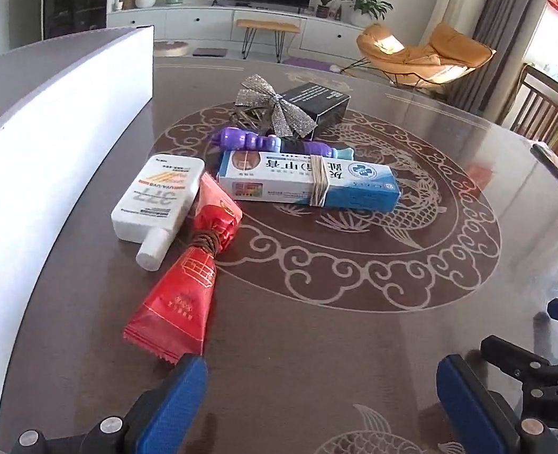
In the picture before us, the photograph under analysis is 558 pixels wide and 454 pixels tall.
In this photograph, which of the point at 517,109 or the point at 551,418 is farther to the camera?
the point at 517,109

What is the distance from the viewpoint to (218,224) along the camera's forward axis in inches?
7.87

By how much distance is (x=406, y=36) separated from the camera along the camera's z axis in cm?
251.7

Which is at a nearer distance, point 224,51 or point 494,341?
point 494,341

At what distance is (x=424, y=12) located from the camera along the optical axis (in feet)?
7.637

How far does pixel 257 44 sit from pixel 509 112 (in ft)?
6.950

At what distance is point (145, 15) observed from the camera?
7.599 ft

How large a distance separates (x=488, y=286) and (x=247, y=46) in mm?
2825

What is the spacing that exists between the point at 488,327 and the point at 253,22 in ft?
8.980

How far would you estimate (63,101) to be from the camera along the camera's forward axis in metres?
0.188

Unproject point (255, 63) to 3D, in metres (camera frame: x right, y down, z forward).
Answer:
(-0.051, -0.308, 0.558)

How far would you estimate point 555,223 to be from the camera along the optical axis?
0.331 meters

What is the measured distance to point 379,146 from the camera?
14.33 inches

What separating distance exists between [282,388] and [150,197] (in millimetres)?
155

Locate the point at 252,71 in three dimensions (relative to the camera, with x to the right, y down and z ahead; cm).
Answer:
(-5.1, -26.9, 51.7)

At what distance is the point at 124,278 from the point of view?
190 mm

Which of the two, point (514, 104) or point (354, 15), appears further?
point (354, 15)

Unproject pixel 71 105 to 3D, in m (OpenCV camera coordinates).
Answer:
(-0.160, -0.097, 0.200)

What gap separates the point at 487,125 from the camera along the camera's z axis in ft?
1.878

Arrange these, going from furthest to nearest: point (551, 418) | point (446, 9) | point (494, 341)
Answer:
point (446, 9)
point (494, 341)
point (551, 418)

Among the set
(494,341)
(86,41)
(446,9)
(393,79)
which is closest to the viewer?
(494,341)

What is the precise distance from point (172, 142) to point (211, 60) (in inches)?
13.32

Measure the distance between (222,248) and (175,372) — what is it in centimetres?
11.8
